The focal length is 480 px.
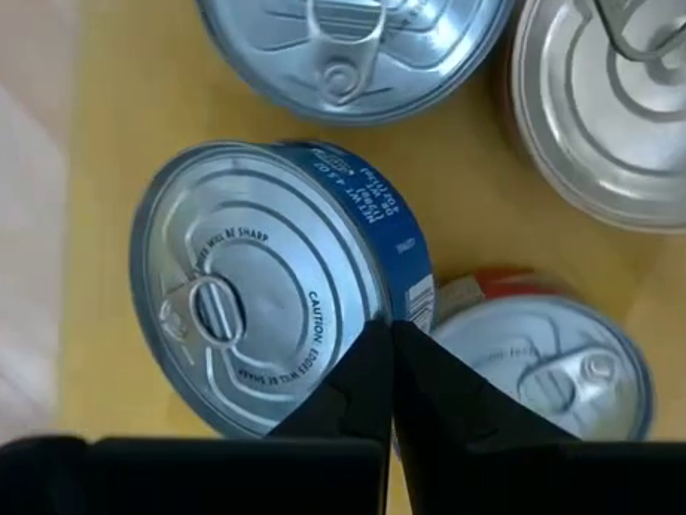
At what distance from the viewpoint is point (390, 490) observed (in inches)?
8.04

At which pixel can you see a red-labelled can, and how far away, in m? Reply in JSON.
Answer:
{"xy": [545, 366], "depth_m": 0.155}

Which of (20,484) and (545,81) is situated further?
(545,81)

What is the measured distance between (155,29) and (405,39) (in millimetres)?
92

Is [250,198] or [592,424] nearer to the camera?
[250,198]

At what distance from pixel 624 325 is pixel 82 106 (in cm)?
21.6

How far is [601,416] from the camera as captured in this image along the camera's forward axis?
0.156 m

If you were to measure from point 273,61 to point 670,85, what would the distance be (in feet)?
0.333

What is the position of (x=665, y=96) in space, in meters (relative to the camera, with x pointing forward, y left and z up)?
(0.119, -0.081, 0.040)

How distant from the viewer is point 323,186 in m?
0.110

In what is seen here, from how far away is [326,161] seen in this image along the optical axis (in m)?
0.120

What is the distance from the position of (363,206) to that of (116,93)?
11.3 cm

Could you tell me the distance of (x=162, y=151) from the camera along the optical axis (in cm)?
17.7

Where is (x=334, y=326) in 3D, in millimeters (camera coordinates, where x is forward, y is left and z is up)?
(116, 2, -17)

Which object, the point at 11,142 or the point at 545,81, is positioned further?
the point at 11,142

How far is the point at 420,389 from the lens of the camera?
74mm

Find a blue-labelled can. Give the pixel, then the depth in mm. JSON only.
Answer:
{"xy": [262, 292], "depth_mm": 122}

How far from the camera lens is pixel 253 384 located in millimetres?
129

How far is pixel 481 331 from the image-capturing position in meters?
0.155
